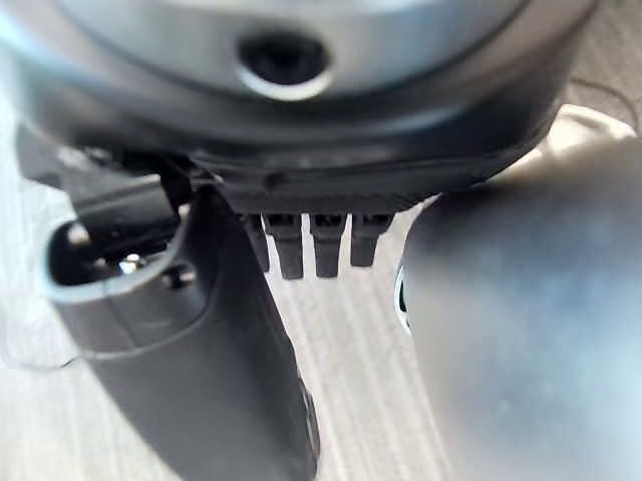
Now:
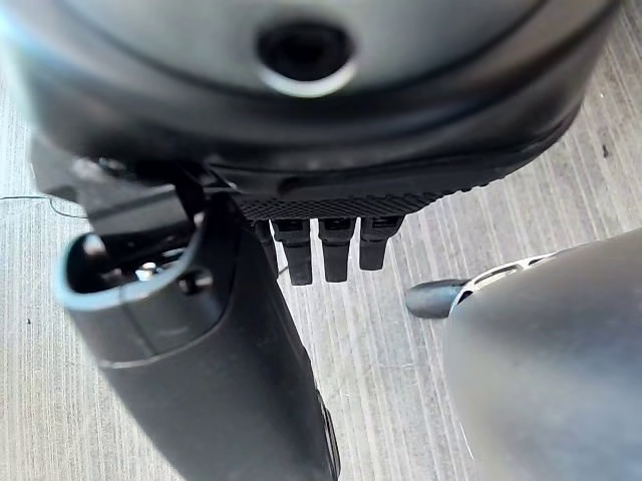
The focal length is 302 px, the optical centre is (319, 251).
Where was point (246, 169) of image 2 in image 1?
on the gripper
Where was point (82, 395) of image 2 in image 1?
out of view
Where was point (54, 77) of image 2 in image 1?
moved
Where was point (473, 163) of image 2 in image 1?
on the gripper
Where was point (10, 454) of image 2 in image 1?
out of view
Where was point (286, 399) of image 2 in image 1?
on the gripper
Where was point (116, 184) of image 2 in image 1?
moved
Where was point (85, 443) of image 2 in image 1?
out of view
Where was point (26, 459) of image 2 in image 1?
out of view
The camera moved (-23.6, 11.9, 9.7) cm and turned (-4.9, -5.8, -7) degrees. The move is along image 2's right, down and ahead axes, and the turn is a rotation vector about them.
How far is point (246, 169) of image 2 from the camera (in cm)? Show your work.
In image 1: it moves with the camera, so can't triangulate
Depth: about 5.7 cm
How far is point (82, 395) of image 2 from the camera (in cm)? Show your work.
In image 1: out of view, so can't triangulate
Depth: about 57.5 cm
